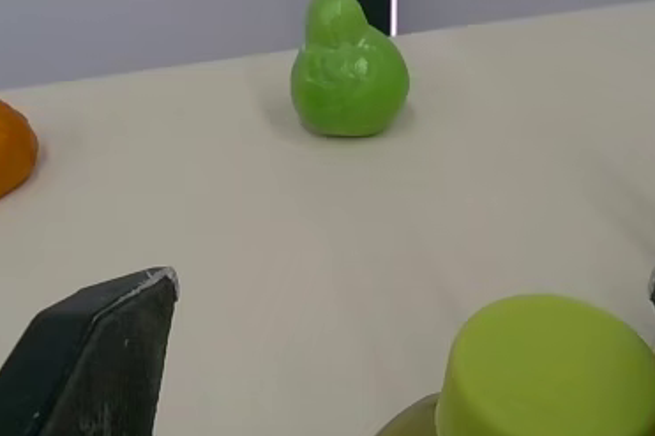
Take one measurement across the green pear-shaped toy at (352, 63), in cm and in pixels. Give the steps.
True size ≈ 6.8 cm
Endpoints: (293, 63), (405, 63)
Apparent size = 405 - 293 = 112 px
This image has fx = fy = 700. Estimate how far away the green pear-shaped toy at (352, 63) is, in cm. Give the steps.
Distance = focal length · true size / apparent size = 700 · 6.8 / 112 = 42.5 cm
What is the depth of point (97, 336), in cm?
7.2
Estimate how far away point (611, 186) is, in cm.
38.7
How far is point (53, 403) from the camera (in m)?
0.062
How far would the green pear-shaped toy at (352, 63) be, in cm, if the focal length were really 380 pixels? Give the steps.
Distance = focal length · true size / apparent size = 380 · 6.8 / 112 = 23.1 cm
